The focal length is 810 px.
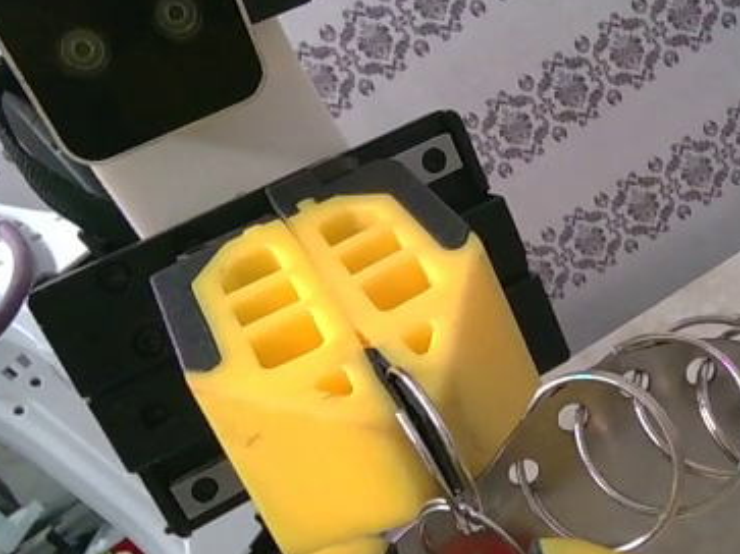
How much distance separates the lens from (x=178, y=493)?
18.1cm

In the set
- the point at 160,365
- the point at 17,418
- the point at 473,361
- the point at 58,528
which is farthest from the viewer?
the point at 58,528

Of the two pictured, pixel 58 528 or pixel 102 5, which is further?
pixel 58 528

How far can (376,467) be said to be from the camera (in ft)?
0.348

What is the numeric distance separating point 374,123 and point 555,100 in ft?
0.543

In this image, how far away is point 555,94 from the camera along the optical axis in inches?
28.03

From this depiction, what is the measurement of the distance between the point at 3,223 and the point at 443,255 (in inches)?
11.70

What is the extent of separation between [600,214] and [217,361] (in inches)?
26.58

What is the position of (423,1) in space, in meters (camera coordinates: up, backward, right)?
(0.239, -0.691, 0.047)

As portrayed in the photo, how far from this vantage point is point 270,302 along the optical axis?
13.4 cm

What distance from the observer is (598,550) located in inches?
3.26

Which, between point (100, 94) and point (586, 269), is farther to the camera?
point (586, 269)

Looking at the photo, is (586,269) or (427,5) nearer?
(427,5)

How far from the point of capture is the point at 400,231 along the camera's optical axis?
0.451 feet

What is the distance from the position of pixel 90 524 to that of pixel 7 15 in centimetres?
128.3

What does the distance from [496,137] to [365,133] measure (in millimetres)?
119

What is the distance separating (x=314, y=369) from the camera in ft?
0.374

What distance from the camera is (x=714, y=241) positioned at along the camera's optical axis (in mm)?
748

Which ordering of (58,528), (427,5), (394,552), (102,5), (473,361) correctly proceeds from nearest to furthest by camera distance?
(394,552), (473,361), (102,5), (427,5), (58,528)

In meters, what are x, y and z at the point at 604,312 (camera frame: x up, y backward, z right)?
(-0.035, -0.778, 0.234)

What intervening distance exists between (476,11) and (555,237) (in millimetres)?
221

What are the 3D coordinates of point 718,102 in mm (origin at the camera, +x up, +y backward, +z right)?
(161, -705, 321)

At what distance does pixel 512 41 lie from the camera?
2.290ft
